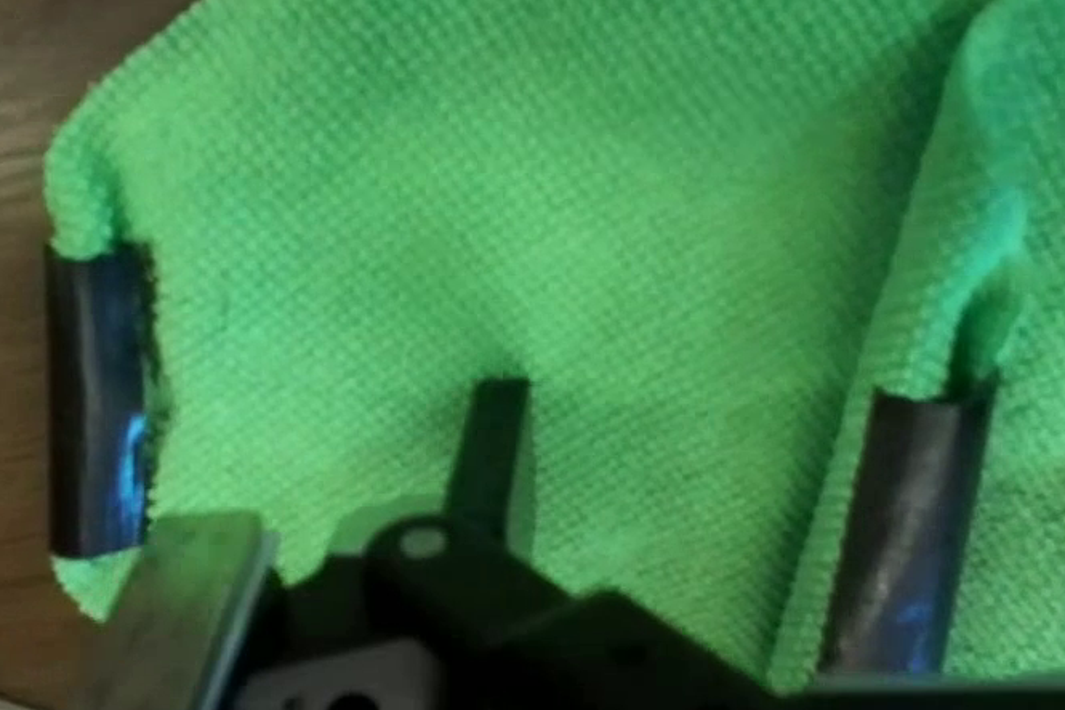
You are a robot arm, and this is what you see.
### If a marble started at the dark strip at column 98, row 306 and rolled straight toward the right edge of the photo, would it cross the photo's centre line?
yes

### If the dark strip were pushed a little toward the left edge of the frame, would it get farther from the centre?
yes

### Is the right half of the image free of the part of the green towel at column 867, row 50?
no

